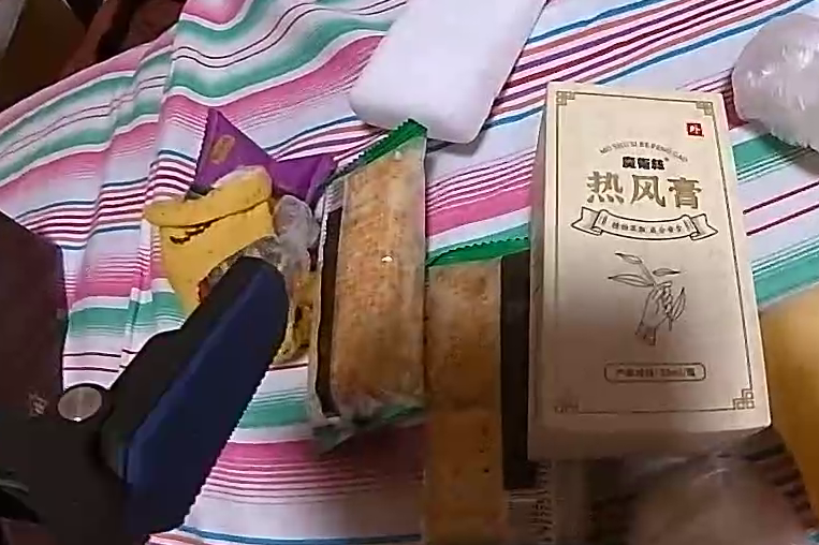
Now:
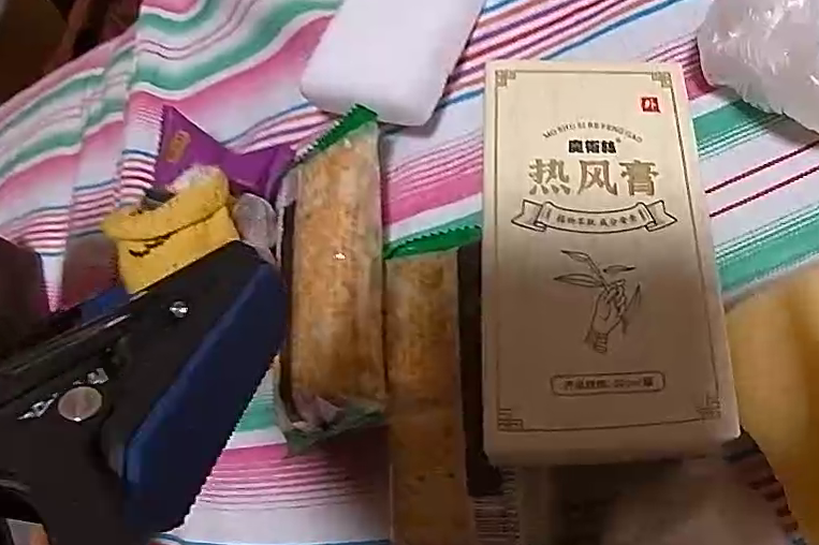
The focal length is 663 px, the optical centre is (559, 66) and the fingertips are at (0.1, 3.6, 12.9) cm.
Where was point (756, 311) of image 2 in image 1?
[783, 320]
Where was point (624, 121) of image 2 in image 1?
[671, 143]
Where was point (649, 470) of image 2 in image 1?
[674, 468]
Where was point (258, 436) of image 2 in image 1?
[282, 432]
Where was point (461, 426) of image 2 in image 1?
[498, 424]
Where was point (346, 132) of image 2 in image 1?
[395, 145]
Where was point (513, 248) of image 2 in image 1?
[572, 249]
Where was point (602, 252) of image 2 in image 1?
[652, 256]
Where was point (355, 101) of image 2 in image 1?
[407, 116]
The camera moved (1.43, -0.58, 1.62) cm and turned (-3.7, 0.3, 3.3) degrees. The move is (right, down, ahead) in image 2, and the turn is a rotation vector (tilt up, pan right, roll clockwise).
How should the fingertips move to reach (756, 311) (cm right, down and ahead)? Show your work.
Same point in image 1: (783, 320)
Lens distortion: large, but it has little effect on this depth
Corrected for the turn = (783, 320) rotated by (3.7, -0.3, -3.3) degrees = (787, 259)
Shift in y = 259 - 311 = -52 px
Pixels from centre = 259 - 66 = 193 px
Depth = (focal length * move down - pixels from centre * move ahead) / shift = (663 * (-0.58) - 193 * 1.62) / (-52) = (-384.54 - 312.66) / (-52) = -697.2 / (-52) = 13.4 cm
Right of the camera ≈ 4.3 cm
Down from the camera ≈ 5.4 cm
From the fingertips = (right, down, depth) - fingertips = (4.3, 5.4, 13.4) - (0.1, 3.6, 12.9) = (4.2, 1.8, 0.5) cm
If I closed now, would that point be between the fingertips? no
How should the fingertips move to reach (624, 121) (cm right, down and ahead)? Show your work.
Same point in image 1: (671, 143)
Lens distortion: small
Corrected for the turn = (671, 143) rotated by (3.7, -0.3, -3.3) degrees = (670, 93)
Shift in x = 670 - 624 = 46 px
Pixels from centre = 670 - 559 = 111 px
Depth = (focal length * move right - pixels from centre * move ahead) / shift = (663 * 1.43 - 111 * 1.62) / 46 = (948.09 - 179.82) / 46 = 768.27 / 46 = 16.7 cm
Right of the camera = (x - centre x) * depth / focal length = (624 - 559) * 16.7 / 663 = 1.6 cm
Down from the camera = (y - centre y) * depth / focal length = (121 - 66) * 16.7 / 663 = 1.4 cm
From the fingertips = (right, down, depth) - fingertips = (1.6, 1.4, 16.7) - (0.1, 3.6, 12.9) = (1.5, -2.2, 3.8) cm
If I closed now, would that point be between the fingertips? no
